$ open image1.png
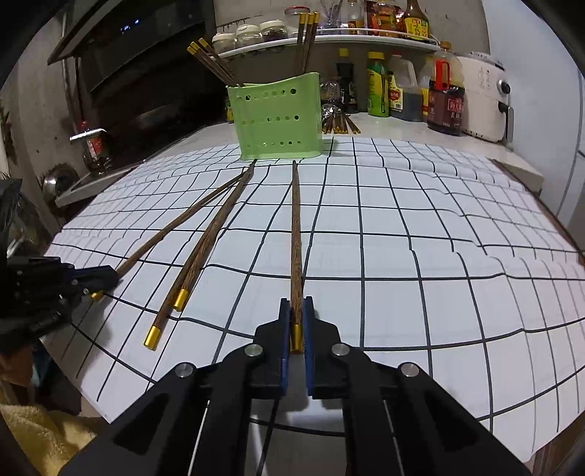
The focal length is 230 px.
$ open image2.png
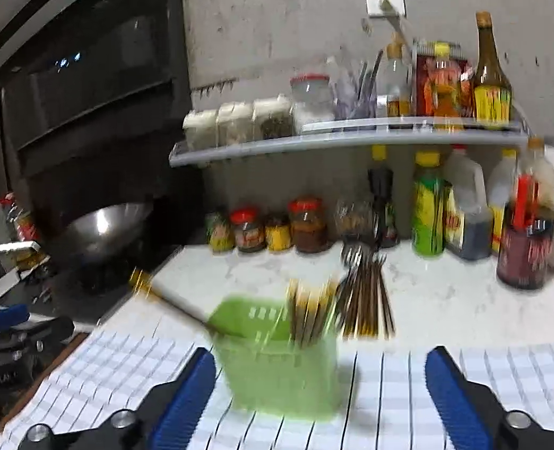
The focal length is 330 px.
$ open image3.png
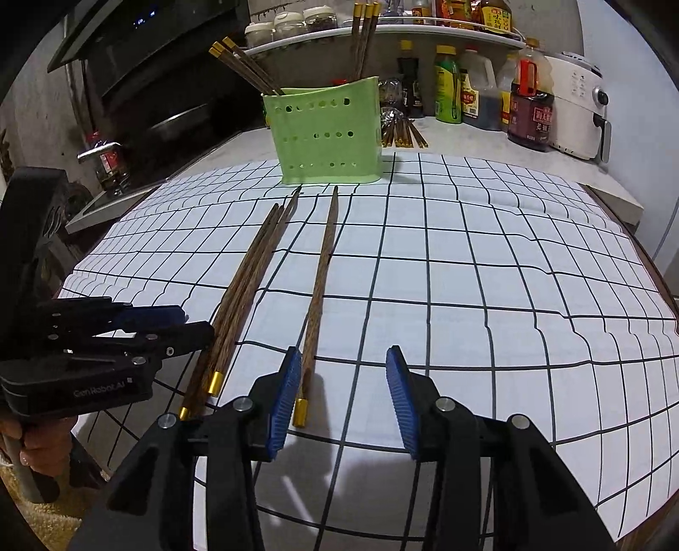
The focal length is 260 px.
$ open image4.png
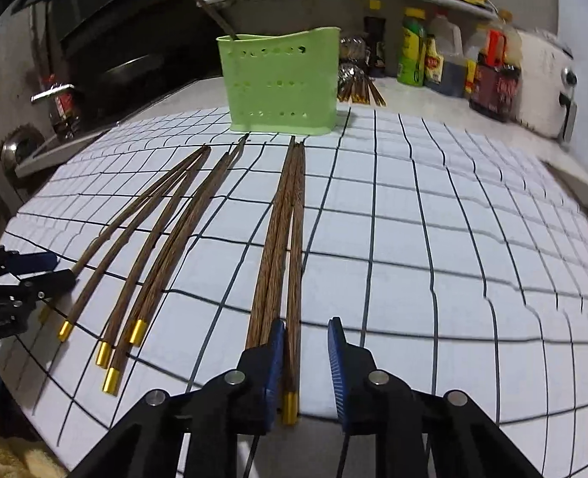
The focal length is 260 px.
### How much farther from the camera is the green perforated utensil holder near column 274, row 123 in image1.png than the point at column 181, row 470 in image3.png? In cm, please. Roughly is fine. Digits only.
25

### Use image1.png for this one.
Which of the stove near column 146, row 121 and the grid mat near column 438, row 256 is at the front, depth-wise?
grid mat

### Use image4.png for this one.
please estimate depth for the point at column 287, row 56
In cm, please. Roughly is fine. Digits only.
24

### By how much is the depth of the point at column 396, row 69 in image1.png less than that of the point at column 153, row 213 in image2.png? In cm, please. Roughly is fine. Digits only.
40

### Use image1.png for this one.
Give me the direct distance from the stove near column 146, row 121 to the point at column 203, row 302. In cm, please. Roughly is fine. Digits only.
80

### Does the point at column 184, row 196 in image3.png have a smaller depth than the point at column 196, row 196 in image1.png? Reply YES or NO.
NO

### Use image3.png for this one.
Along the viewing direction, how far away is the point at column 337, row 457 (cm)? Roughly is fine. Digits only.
11

